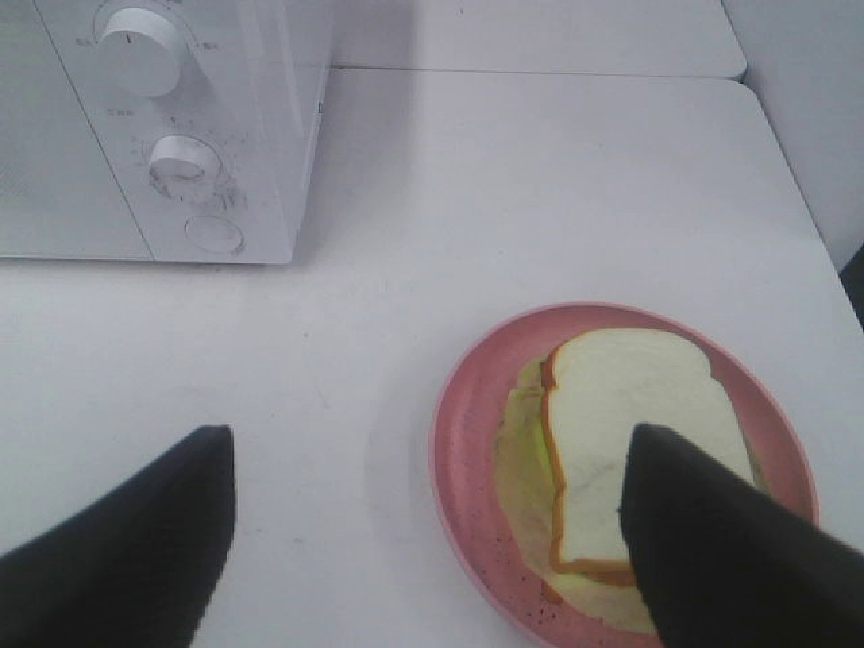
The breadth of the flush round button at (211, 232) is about 3.5 centimetres.
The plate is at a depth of 41.2 centimetres.
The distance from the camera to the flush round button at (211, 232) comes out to 43.4 centimetres.
